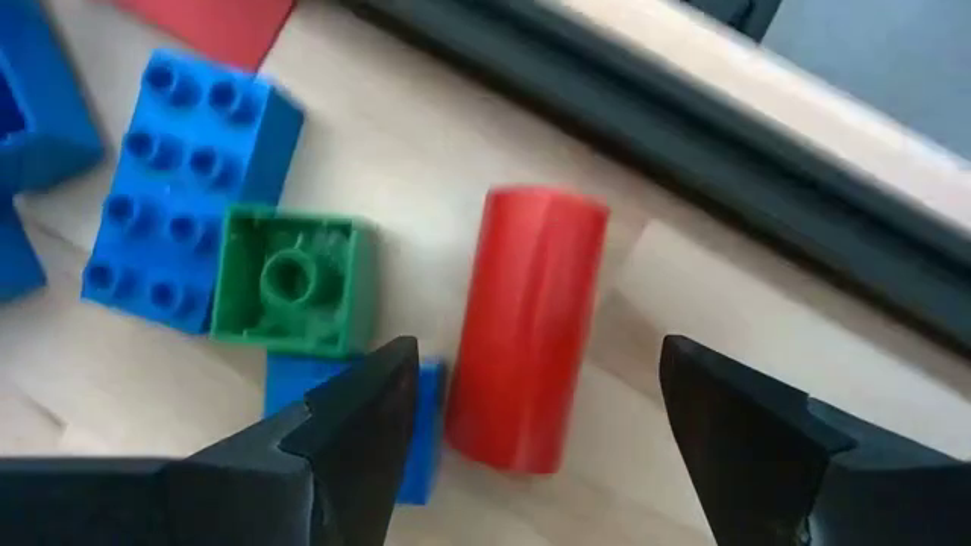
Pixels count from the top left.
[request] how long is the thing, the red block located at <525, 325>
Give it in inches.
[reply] Approx. 2.5 inches.
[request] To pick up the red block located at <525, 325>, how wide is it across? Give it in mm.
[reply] Approx. 28 millimeters.
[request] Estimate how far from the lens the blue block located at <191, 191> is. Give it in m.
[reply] Approx. 0.116 meters.
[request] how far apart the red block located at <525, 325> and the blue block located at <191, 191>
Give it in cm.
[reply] Approx. 8.5 centimeters.
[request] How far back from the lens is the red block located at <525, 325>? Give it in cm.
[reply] Approx. 10.8 centimeters.
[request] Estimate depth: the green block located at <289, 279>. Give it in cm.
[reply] Approx. 11.5 centimeters.
